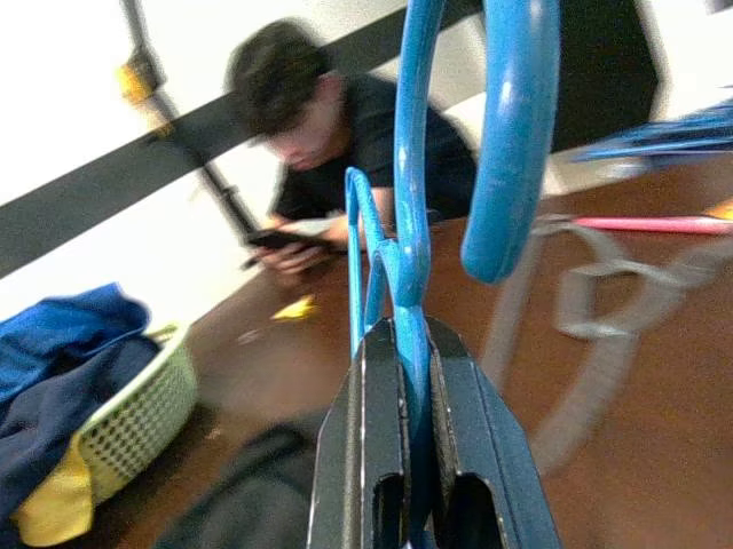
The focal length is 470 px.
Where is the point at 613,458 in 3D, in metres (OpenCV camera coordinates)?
(0.114, 0.087, 0.214)

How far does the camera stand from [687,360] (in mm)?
239

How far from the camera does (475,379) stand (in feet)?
0.26

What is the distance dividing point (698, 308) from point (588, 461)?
11.8 centimetres

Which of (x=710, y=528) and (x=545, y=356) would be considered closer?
(x=710, y=528)

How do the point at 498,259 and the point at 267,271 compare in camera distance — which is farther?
the point at 267,271

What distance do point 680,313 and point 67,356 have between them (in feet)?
1.69

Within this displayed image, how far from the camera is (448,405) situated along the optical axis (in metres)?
0.07

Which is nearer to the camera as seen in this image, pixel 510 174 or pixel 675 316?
pixel 510 174

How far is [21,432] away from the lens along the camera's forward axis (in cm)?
38.7

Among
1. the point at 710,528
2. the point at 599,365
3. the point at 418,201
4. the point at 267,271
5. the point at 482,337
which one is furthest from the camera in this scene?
the point at 267,271

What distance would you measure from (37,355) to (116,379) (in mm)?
75

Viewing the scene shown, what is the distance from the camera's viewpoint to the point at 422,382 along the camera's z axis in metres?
0.08

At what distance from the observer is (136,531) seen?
1.228ft

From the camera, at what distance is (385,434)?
70 millimetres

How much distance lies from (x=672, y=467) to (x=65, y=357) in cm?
50.0

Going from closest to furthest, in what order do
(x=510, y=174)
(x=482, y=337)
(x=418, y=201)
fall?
(x=510, y=174) → (x=418, y=201) → (x=482, y=337)

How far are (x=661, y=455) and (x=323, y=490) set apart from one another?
0.20 meters

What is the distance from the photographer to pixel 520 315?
355 mm

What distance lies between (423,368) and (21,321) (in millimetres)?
523

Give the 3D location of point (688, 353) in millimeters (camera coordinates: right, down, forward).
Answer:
(167, 44, 242)

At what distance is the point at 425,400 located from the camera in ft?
0.26

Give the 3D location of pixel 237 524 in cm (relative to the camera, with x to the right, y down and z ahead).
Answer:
(-8.0, 15.7, 28.6)
